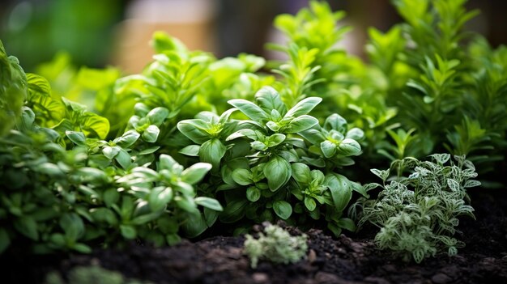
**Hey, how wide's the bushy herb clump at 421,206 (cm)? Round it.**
15

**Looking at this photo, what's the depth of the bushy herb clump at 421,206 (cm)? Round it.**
98

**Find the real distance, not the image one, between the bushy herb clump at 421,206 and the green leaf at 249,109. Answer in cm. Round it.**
23

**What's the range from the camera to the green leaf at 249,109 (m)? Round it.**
1.01

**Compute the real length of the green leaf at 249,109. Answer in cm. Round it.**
5

